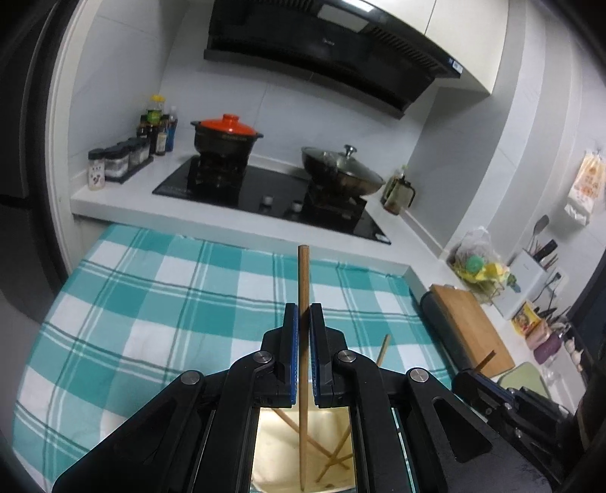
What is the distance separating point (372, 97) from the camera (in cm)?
86.4

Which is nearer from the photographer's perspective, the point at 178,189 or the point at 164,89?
the point at 178,189

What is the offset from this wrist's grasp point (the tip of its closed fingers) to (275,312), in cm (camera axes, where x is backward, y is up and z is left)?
(-31.4, -8.3, 4.9)

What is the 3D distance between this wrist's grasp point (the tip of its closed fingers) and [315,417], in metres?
0.267

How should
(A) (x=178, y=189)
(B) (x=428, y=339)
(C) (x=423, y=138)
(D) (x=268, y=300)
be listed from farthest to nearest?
(C) (x=423, y=138)
(A) (x=178, y=189)
(B) (x=428, y=339)
(D) (x=268, y=300)

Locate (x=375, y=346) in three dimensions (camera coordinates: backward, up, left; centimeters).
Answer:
(-44.4, -19.7, -15.6)

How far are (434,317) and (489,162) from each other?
599mm

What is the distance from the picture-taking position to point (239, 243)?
1.809ft

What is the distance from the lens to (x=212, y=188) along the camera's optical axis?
65.0 centimetres

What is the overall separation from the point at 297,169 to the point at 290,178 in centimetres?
9.4

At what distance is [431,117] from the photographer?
2.938ft

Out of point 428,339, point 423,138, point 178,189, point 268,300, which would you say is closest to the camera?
point 268,300

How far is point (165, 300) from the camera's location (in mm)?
370

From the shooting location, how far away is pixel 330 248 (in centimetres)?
60.0

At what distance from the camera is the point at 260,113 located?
2.852 feet

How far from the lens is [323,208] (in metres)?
0.786

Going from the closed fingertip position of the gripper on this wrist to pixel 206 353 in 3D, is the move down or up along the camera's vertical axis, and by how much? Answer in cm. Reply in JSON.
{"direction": "down", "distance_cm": 12.6}

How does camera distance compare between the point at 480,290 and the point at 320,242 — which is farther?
the point at 480,290

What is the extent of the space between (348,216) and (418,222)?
393mm

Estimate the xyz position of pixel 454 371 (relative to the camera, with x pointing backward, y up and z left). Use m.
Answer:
(-0.414, -0.285, -0.365)

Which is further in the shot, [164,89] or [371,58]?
[164,89]

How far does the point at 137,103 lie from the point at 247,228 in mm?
688

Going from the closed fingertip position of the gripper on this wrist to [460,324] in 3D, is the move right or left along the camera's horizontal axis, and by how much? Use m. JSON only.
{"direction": "right", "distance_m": 0.394}

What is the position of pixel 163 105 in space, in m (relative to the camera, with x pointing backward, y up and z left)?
(-0.722, 0.620, 0.583)

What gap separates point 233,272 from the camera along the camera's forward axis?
491mm

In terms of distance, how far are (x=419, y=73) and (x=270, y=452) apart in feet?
3.815

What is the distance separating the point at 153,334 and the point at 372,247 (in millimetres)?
611
